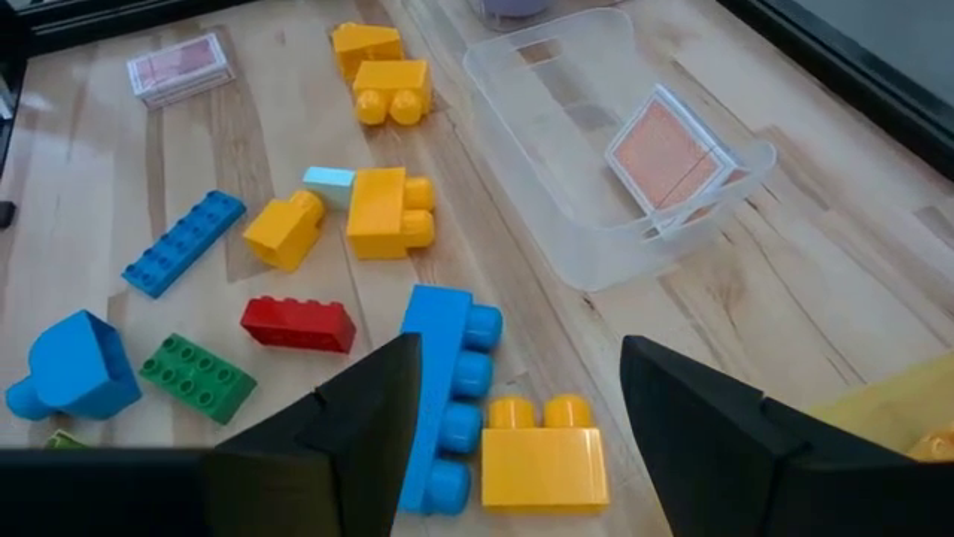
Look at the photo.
the long blue plastic brick at (151, 275) longest dimension	3.7 inches
the yellow brick at (283, 231) estimated length	2.4 inches
real distance the yellow brick at (283, 231) to the long blue plastic brick at (151, 275)	4.1 inches
the large blue brick at (81, 385) depth estimate	11.3 inches
sensor-to-yellow brick at (283, 231) distance	13.5 inches
